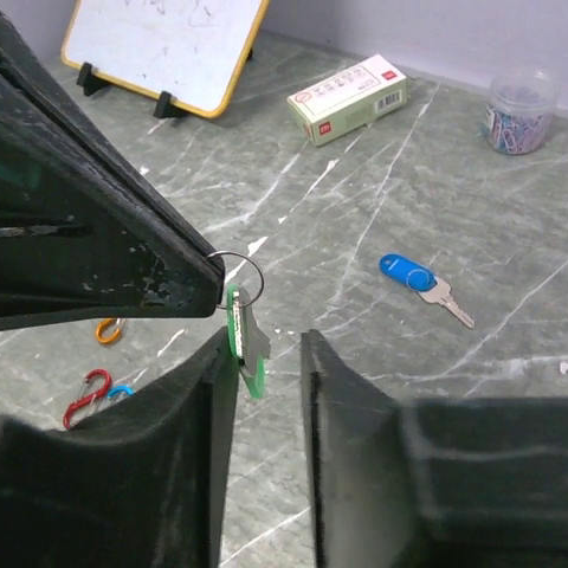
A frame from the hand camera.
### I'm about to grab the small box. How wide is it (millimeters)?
roughly 62mm

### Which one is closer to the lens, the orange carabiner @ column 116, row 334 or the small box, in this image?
the orange carabiner

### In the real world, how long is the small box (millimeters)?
roughly 117mm

